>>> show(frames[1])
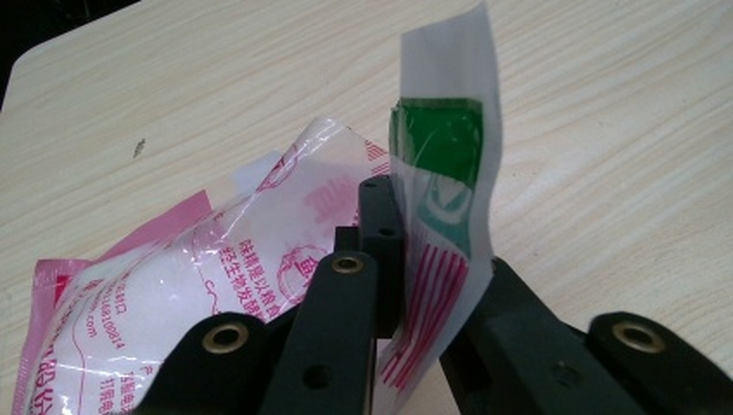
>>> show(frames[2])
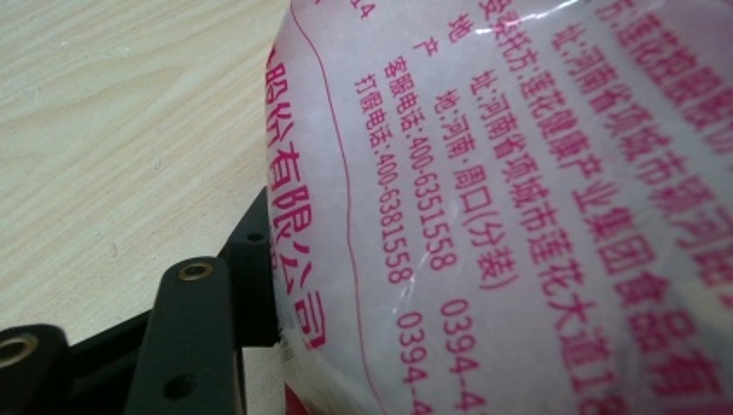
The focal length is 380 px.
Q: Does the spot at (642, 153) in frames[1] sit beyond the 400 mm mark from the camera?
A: nope
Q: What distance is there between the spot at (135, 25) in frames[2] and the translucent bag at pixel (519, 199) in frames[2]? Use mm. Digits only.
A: 175
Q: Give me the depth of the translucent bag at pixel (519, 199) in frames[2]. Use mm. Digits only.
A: 60
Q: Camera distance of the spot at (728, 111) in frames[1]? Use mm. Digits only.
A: 169
